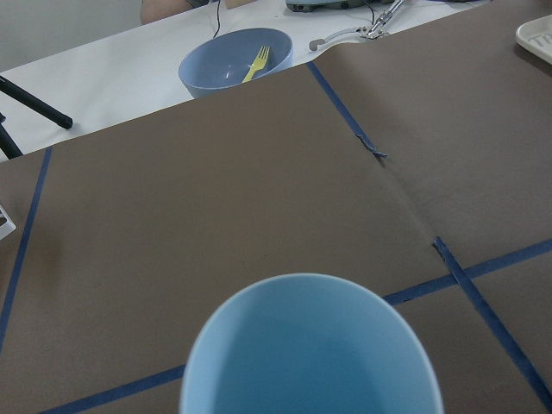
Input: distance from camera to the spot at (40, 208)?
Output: Approximately 49.0 cm
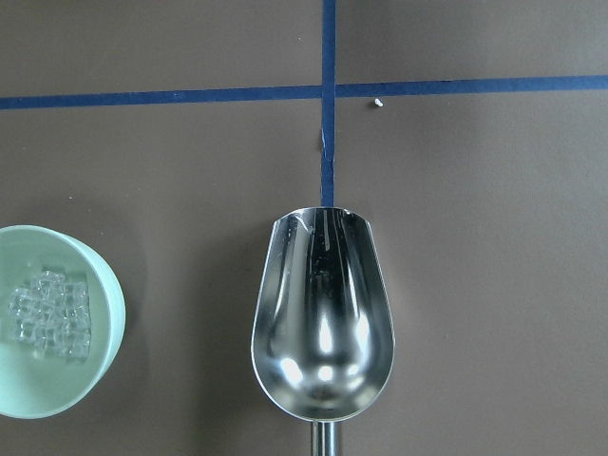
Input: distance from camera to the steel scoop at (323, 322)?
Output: Approximately 31.4 cm
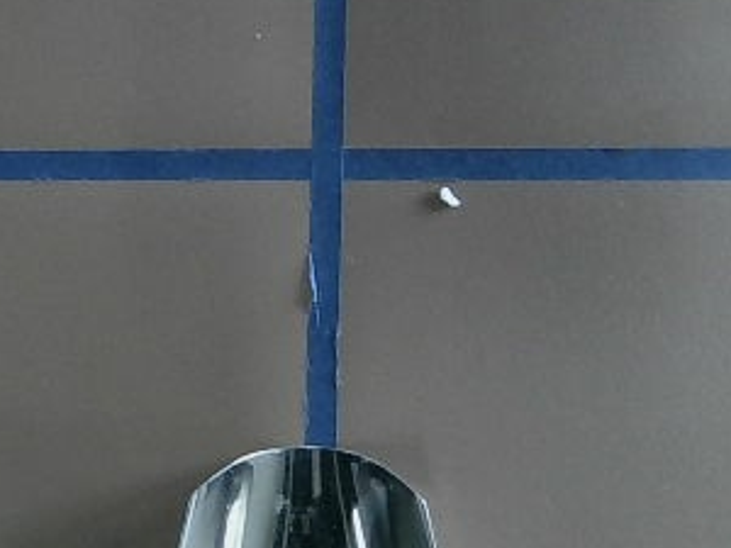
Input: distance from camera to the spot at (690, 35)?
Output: Approximately 36.2 cm
